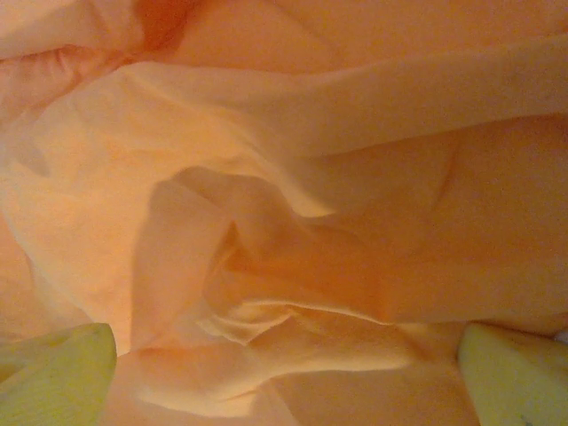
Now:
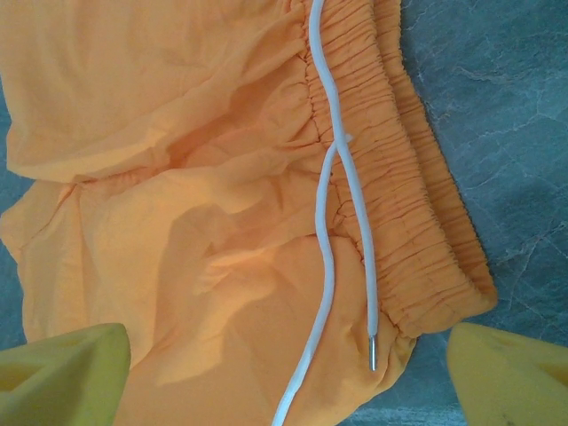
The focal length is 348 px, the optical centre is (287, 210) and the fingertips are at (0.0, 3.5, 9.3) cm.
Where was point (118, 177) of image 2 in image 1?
[33, 62]
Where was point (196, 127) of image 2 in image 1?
out of view
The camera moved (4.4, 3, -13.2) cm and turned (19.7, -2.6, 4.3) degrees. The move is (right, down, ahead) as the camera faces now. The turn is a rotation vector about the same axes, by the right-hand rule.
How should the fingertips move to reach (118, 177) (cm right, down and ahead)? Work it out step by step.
Same point in image 1: (33, 62)
Lens distortion: small
With the camera's turn undone = (33, 62) rotated by (-19.7, 2.6, -4.3) degrees = (68, 208)
Shift in x = 68 − 118 = -50 px
Pixels from centre = 68 − 287 = -219 px
Depth = (focal length × move right − pixels from centre × move ahead) / shift = (348 × 4.4 − (-219) × (-13.2)) / (-50) = (1531.2 − 2890.8) / (-50) = -1359.6 / (-50) = 27.2 cm
Right of the camera = (x − centre x) × depth / focal length = (118 − 287) × 27.2 / 348 = -13.2 cm
Down from the camera = (y − centre y) × depth / focal length = (177 − 210) × 27.2 / 348 = -2.6 cm
From the fingertips = (right, down, depth) − fingertips = (-13.2, -2.6, 27.2) − (0.0, 3.5, 9.3) = (-13.2, -6.1, 17.9) cm
Would closing now pinch that exact spot? no
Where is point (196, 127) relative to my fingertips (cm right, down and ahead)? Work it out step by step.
Same point in image 1: out of view, so can't triangulate
Depth by eye ≈ 21.6 cm
Right of the camera = (x − centre x) × depth / focal length = (196 − 287) × 21.6 / 348 = -5.6 cm
Down from the camera = (y − centre y) × depth / focal length = (127 − 210) × 21.6 / 348 = -5.2 cm
From the fingertips = (right, down, depth) − fingertips = (-5.6, -5.2, 21.6) − (0.0, 3.5, 9.3) = (-5.6, -8.7, 12.3) cm
Would closing now pinch that exact spot? no
